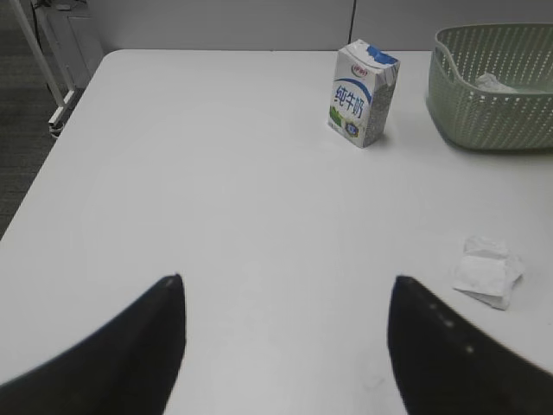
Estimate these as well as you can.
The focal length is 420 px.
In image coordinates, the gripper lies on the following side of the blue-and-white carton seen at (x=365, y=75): left.
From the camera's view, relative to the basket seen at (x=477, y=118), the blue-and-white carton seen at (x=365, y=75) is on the left.
